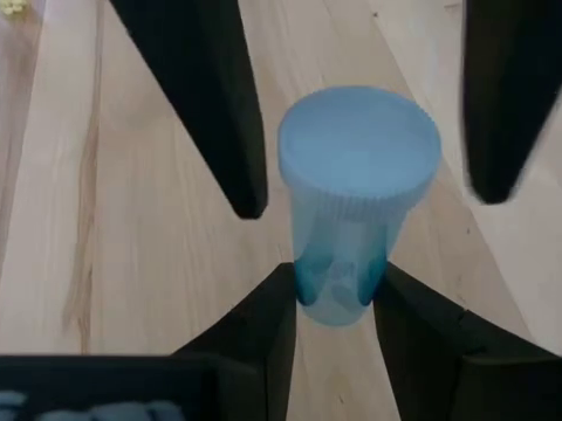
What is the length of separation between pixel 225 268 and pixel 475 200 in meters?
0.125

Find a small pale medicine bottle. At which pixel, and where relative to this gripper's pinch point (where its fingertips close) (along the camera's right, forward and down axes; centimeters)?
(343,200), offset (-0.5, -5.3, -2.1)

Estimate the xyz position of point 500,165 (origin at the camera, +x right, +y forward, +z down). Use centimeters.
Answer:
(3.4, 5.7, -0.7)

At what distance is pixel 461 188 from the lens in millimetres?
184

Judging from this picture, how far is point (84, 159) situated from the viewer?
0.731ft

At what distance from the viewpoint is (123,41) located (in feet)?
0.889

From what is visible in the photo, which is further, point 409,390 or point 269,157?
point 269,157

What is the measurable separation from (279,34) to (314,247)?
222 millimetres

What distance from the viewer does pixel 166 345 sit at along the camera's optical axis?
16.7 cm

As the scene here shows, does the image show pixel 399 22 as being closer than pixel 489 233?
No

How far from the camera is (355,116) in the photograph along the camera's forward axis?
0.063 meters

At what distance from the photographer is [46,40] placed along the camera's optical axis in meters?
0.282

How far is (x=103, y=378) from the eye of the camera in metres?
0.035

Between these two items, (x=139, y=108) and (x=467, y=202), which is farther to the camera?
(x=139, y=108)

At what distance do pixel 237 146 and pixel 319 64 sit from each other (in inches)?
7.67

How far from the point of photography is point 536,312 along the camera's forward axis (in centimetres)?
15.3

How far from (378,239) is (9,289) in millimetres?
198

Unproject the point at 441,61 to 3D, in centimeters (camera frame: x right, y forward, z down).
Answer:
(9.7, 22.5, -9.0)
